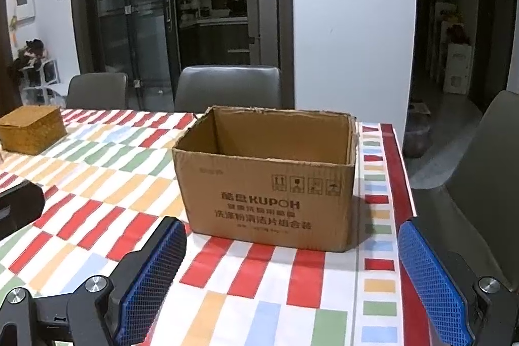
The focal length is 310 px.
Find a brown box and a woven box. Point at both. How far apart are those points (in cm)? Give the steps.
Brown box: at (269, 177), depth ~ 36.6 cm
Woven box: at (30, 129), depth ~ 63.9 cm
Offset in the image plane ~ 70.1 cm
Depth offset = 63.9 - 36.6 = 27.3 cm
Distance = sqrt(offset in the image plane**2 + depth offset**2) = sqrt(70.1**2 + 27.3**2) = 75.2 cm
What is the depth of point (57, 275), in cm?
33.3
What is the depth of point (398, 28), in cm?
138.1
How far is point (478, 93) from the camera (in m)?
3.02
